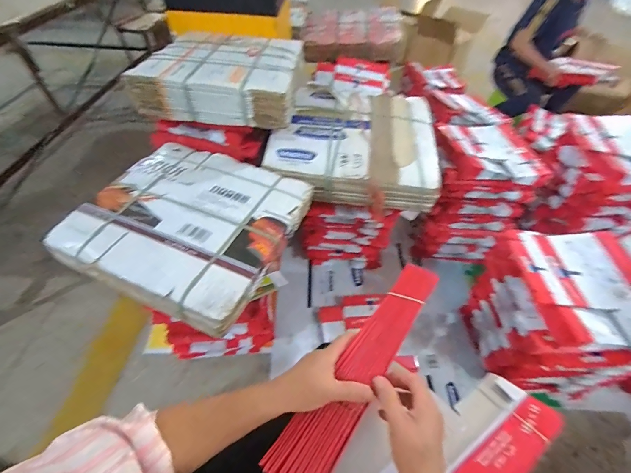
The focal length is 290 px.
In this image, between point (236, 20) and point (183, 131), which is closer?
point (183, 131)

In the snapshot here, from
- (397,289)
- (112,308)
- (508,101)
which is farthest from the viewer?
(508,101)

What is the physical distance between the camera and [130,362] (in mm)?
1011

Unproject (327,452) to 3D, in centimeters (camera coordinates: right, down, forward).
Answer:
(1.4, 25.2, 33.9)

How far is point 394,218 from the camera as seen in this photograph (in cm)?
106.4

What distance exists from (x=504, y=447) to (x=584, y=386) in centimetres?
76.1

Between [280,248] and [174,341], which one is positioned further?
[174,341]

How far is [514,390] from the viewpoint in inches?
19.16

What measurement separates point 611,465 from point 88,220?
61.61 inches

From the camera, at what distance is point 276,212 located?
0.721 m

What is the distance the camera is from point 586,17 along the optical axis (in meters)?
1.855

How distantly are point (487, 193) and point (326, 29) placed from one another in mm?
1211

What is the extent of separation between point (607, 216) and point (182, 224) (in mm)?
1512

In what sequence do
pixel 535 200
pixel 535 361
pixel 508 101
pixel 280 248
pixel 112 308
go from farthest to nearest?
pixel 508 101
pixel 535 200
pixel 112 308
pixel 535 361
pixel 280 248

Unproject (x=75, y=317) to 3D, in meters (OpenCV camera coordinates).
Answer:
(-0.870, 0.294, 1.054)

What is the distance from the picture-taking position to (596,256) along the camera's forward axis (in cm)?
80.2

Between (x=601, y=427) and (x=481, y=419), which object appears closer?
(x=481, y=419)

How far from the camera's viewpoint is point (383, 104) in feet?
3.346

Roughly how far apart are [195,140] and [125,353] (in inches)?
32.07

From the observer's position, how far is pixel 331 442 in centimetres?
34.4

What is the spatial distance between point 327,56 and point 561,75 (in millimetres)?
1330

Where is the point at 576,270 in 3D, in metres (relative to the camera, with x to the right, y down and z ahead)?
(0.729, 0.097, 0.814)

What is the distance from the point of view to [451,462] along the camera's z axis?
1.367 ft
